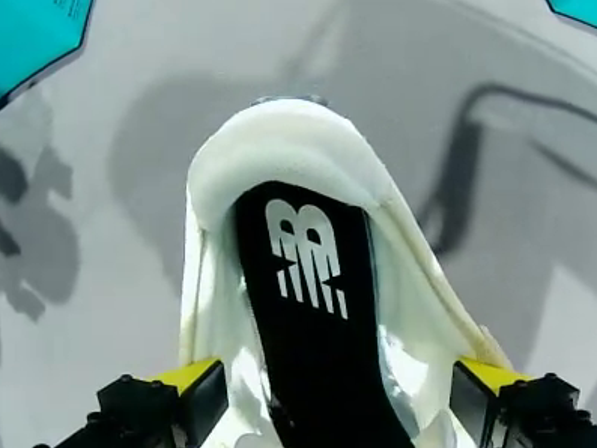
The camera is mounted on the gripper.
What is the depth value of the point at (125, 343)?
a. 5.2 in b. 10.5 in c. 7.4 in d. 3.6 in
c.
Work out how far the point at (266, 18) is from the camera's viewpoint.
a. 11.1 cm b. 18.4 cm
b.
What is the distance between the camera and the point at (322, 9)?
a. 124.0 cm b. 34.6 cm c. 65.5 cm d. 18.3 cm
d.
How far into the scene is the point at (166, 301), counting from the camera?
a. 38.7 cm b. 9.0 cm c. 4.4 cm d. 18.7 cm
d.
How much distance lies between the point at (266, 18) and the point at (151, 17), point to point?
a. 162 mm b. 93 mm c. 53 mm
b.
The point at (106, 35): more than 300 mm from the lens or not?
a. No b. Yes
a.
